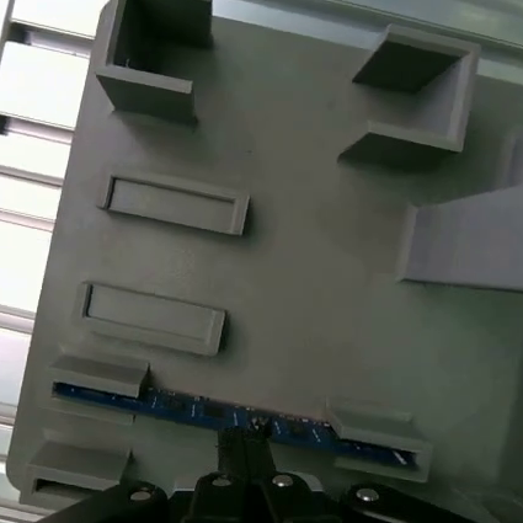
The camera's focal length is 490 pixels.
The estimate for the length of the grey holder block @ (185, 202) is 2.2 in.
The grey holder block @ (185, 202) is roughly 0.7 in across.
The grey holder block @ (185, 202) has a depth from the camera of 7.5 in.
